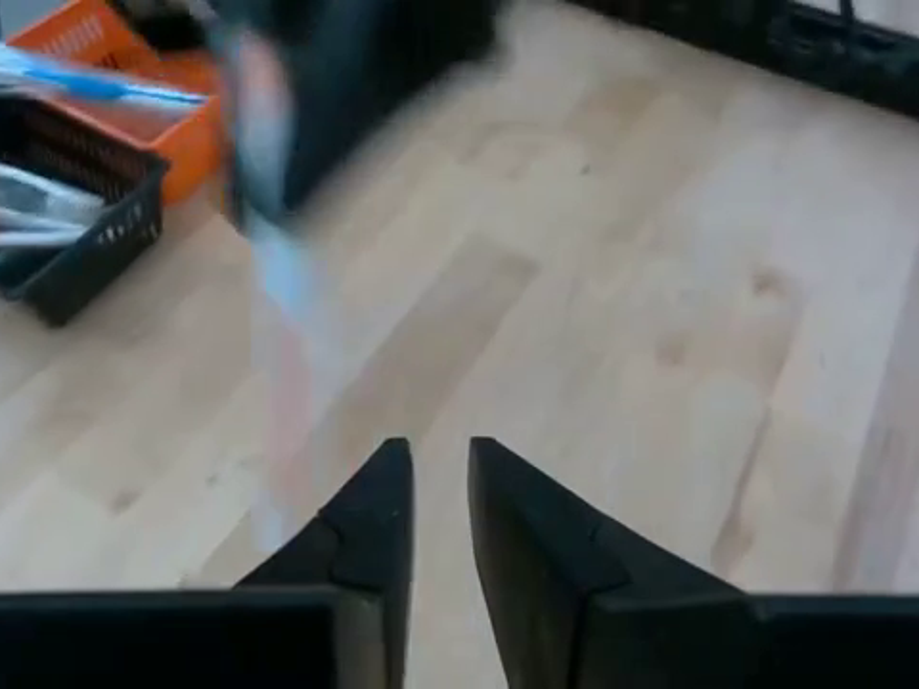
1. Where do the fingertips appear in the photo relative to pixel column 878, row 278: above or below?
below
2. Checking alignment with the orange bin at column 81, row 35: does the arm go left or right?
left
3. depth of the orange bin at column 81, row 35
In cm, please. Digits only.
42.4
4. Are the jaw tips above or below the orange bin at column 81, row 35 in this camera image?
below
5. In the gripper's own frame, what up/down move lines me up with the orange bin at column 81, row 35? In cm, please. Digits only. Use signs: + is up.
11.5
